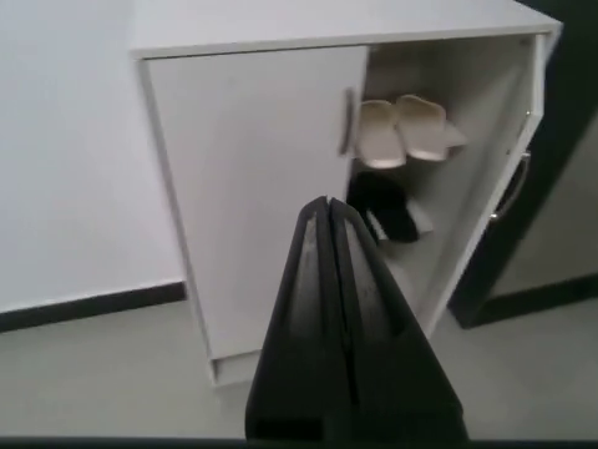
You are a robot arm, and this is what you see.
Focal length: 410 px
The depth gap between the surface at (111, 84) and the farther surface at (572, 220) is 0.15m.
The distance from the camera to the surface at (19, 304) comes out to 1.00m.
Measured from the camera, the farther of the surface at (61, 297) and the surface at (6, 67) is the surface at (61, 297).
